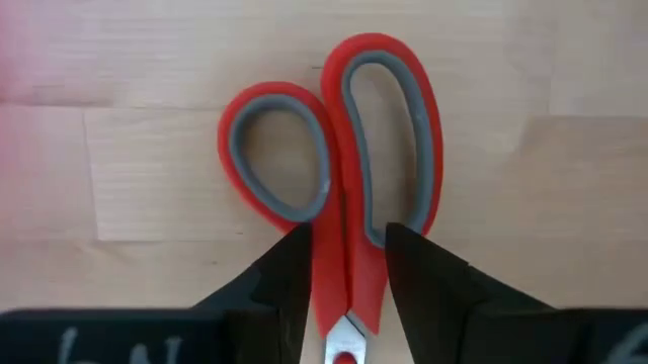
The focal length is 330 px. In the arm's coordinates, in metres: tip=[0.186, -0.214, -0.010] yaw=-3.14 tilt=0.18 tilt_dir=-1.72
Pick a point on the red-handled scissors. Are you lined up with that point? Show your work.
Red-handled scissors: pixel (344, 182)
Spot straight below the gripper: (352, 236)
Error right in the picture ≈ -0.004 m
Error up in the picture ≈ 0.020 m
Picture right, in the arm's axes = (cos(yaw), sin(yaw)) = (cos(-3.14), sin(-3.14)) = (-1.000, -0.002)
Picture up, in the arm's axes = (-sin(yaw), cos(yaw)) = (0.002, -1.000)
Move = error right × picture right + error up × picture up = -0.004 × (-1.000, -0.002) + 0.020 × (0.002, -1.000) = (0.004, -0.020) m
New position = tip + move = (0.186, -0.214) + (0.004, -0.020) = (0.190, -0.234) m
Length of the move = √(0.004² + (-0.020)²) = 0.02040 m
Lined up (within 0.02 m)? 0.02040 ≥ 0.02, so no
